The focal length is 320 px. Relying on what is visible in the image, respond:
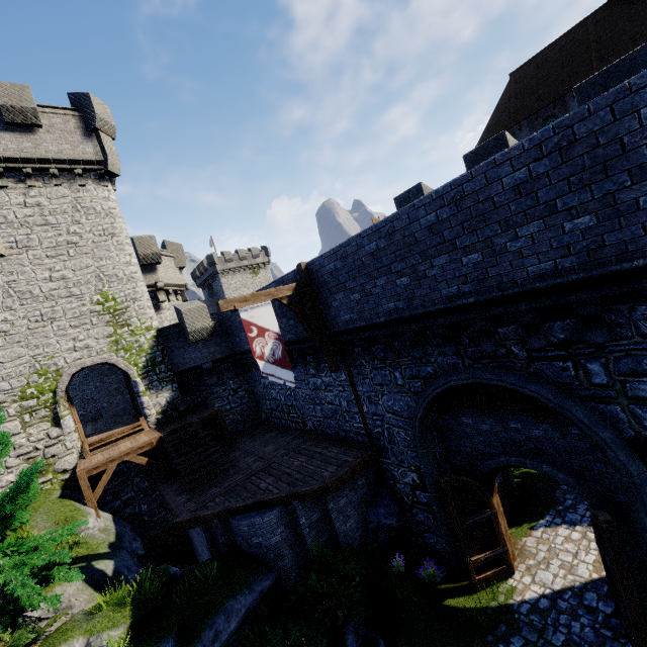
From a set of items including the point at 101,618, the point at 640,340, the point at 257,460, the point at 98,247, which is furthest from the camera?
the point at 98,247

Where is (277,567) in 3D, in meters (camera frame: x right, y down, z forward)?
(-1.43, 7.61, 10.09)

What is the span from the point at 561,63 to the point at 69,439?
141 feet

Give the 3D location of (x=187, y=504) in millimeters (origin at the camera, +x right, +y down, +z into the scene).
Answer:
(-4903, 6543, 11664)

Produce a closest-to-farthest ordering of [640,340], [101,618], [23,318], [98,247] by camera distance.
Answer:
[640,340]
[101,618]
[23,318]
[98,247]

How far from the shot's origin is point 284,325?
1349 centimetres

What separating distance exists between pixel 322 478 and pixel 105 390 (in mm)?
19257

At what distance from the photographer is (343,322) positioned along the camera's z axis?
10625 mm

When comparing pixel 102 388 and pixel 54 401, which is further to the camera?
pixel 102 388

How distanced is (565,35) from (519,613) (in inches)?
1570

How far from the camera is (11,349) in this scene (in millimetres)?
14367

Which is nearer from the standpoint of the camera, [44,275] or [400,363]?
[400,363]

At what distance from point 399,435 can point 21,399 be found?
1628 centimetres

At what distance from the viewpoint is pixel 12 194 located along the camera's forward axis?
1518 cm

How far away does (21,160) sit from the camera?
50.1ft

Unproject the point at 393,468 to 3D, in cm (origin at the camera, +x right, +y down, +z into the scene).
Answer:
(247, 510, 1137)

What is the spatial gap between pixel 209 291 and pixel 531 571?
57.5m

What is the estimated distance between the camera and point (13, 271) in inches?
583

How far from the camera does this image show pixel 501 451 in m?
9.08

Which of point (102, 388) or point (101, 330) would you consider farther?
point (102, 388)

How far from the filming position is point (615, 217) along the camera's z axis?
4.99 meters

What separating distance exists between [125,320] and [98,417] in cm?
1909

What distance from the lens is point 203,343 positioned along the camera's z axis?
58.9ft
